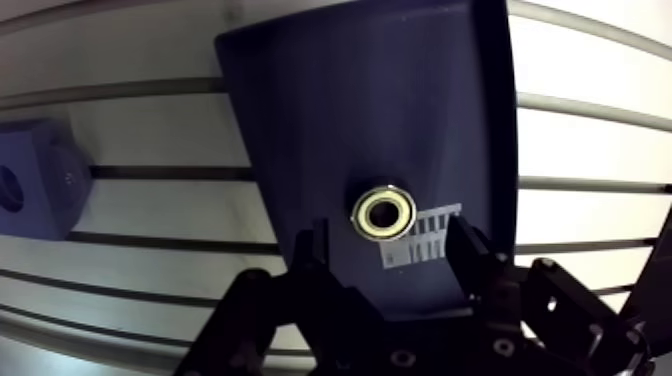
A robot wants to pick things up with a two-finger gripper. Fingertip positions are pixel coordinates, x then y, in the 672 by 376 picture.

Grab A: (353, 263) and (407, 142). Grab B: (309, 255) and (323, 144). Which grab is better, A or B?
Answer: A

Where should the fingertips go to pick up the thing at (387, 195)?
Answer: [[375, 242], [383, 170]]

